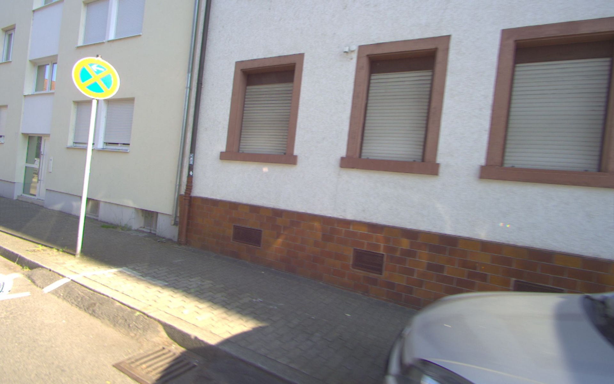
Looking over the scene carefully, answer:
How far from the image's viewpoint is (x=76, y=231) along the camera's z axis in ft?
22.5

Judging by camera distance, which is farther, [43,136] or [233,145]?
[43,136]

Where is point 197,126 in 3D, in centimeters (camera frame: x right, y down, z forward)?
(-225, -144, 639)

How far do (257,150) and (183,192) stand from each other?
195 cm

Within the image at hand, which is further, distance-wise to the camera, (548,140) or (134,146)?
(134,146)

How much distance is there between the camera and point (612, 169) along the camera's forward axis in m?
3.48

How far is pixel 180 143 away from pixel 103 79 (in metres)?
2.06

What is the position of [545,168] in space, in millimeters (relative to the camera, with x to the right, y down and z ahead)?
(2920, -380, 3892)

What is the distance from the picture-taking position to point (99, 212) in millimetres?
8251

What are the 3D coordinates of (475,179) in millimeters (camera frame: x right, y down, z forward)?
(2166, -267, 4102)

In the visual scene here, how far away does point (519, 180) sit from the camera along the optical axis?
12.6 feet

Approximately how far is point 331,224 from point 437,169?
67.8 inches

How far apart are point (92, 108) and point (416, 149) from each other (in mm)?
8780

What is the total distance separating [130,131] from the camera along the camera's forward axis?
304 inches

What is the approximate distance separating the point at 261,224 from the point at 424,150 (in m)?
2.90

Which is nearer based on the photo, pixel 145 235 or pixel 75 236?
pixel 75 236

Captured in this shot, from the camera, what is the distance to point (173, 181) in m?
6.97

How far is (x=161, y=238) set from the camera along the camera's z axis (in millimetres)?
7032

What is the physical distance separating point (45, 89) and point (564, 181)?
1357 centimetres

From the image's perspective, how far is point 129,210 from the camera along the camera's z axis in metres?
7.71

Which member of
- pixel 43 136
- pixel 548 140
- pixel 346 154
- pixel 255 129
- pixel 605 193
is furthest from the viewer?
pixel 43 136

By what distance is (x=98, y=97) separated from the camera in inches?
193

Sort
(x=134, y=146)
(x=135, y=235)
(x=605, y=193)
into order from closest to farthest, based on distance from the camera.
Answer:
(x=605, y=193)
(x=135, y=235)
(x=134, y=146)
